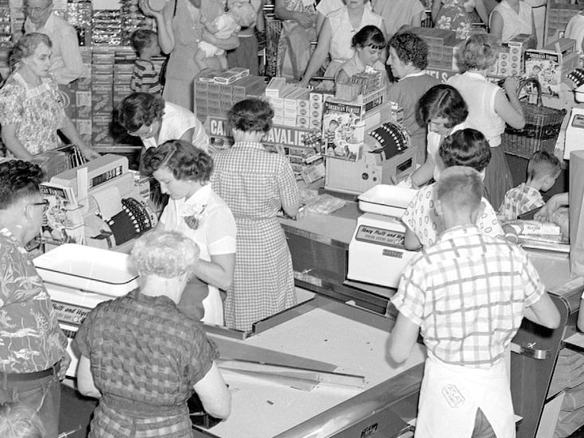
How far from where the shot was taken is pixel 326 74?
334 inches

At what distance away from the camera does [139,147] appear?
8136 millimetres

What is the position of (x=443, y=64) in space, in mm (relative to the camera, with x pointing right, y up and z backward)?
(983, 999, -8346)

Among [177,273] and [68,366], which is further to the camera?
[68,366]

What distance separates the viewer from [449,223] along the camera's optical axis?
14.0 feet

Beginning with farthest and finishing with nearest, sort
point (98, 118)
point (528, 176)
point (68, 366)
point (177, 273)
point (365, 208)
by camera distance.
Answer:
1. point (98, 118)
2. point (528, 176)
3. point (365, 208)
4. point (68, 366)
5. point (177, 273)

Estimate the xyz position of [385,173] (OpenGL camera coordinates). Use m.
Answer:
(0.49, 0.24, -6.77)

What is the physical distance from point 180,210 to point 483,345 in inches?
58.4

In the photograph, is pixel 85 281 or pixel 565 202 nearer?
pixel 85 281

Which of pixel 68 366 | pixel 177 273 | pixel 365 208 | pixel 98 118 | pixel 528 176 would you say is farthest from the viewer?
pixel 98 118

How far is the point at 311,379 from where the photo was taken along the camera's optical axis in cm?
465

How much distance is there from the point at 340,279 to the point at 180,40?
3301 millimetres

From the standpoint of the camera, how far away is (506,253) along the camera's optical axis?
4.21 metres

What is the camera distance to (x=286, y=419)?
4385 mm

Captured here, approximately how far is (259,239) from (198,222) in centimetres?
68

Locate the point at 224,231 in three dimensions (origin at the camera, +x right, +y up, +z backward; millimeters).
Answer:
(-270, -51, -5079)

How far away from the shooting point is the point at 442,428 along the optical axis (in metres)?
4.34

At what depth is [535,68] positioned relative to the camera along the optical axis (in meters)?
8.51

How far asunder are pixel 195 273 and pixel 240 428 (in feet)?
2.92

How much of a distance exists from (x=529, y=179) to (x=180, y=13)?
321 centimetres

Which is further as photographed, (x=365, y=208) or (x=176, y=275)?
(x=365, y=208)

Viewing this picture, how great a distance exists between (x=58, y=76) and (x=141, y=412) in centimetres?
495

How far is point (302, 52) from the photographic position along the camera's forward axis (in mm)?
10404
